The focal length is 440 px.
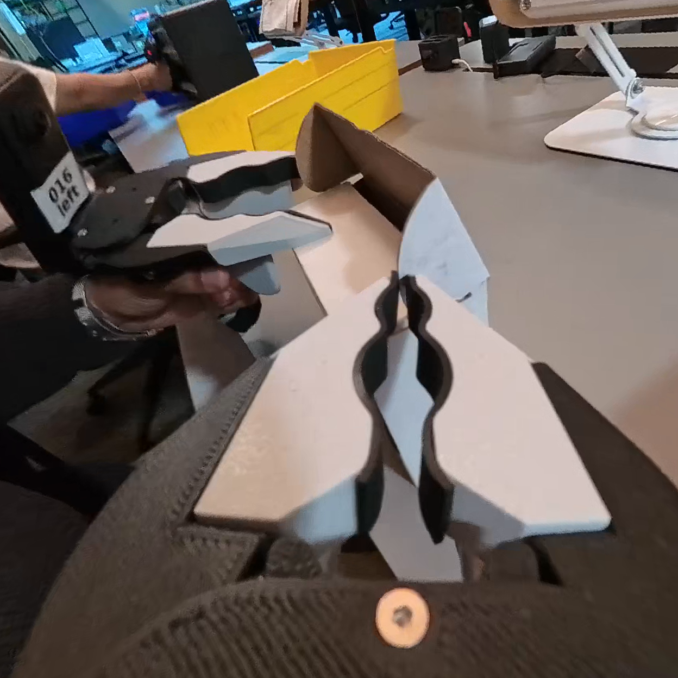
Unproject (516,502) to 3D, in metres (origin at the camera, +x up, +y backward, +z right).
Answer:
(-0.025, -0.064, 0.027)

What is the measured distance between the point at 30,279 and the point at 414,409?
1.114 m

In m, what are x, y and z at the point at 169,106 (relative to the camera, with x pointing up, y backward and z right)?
(0.728, -1.413, -0.512)

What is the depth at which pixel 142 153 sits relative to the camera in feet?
3.451

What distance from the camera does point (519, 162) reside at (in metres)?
0.441

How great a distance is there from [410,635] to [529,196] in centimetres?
41.3

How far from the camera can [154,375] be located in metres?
1.569

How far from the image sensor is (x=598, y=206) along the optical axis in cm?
34.0

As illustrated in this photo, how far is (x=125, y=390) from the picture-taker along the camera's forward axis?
171.3cm

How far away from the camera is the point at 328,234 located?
0.234 m

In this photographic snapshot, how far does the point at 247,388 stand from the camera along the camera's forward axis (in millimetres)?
92

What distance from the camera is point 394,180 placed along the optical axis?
194 mm

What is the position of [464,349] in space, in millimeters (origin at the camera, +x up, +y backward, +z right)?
(-2, -95, 28)

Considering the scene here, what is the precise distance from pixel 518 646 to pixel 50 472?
0.406 m

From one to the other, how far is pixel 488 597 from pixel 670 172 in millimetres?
432

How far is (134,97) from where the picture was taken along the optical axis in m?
1.392
